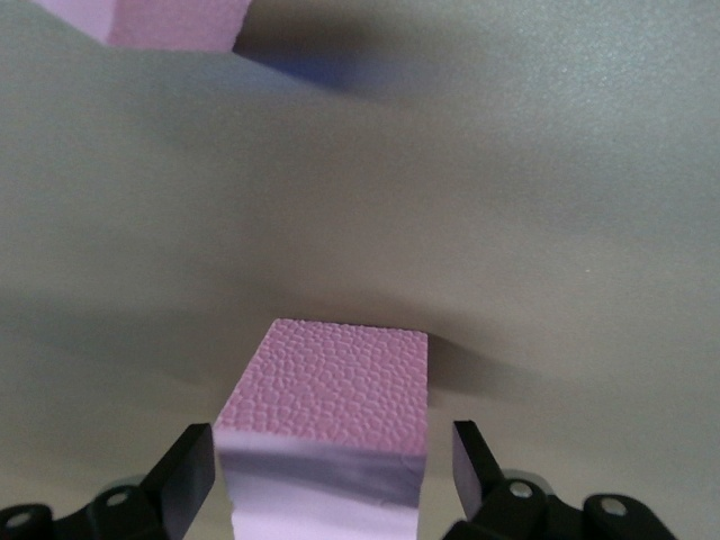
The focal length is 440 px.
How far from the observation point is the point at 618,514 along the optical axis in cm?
9.4

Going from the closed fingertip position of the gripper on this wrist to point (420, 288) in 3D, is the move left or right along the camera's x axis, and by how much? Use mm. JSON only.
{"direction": "right", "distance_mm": 32}

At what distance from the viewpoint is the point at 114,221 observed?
0.541ft

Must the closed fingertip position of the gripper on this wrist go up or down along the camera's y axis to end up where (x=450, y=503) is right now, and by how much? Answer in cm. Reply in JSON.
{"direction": "down", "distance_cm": 5.2}

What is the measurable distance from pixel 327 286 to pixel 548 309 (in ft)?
0.264

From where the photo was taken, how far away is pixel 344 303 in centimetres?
16.6

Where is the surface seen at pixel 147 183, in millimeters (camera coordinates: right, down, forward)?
(-77, -32, 156)

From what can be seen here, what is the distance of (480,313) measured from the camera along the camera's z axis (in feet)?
0.524

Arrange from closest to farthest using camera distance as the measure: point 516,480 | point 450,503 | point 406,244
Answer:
point 516,480 → point 406,244 → point 450,503

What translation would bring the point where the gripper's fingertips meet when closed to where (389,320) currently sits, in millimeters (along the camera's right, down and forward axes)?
(21, -41, 3)

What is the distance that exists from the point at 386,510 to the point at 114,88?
0.158m

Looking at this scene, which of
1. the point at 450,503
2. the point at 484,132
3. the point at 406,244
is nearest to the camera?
the point at 484,132

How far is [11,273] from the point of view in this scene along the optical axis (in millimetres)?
184

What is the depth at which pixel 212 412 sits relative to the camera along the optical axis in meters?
0.204

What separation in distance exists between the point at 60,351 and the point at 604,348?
23.4 cm

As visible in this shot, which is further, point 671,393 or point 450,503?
point 450,503

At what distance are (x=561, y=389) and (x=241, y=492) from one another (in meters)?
0.123

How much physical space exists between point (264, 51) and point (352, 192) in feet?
0.165

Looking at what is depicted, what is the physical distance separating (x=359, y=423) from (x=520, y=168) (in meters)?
0.091

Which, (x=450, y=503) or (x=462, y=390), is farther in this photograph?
(x=450, y=503)

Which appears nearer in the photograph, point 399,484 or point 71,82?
point 399,484

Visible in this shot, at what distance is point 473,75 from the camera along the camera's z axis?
0.125 m

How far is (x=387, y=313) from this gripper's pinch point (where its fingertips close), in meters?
0.048

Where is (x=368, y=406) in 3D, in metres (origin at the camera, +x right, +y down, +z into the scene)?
(0.002, 0.040, 0.130)

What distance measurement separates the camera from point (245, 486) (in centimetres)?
13.1

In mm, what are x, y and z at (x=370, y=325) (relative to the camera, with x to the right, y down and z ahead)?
(3, 21, 169)

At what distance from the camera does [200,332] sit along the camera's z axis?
0.603 feet
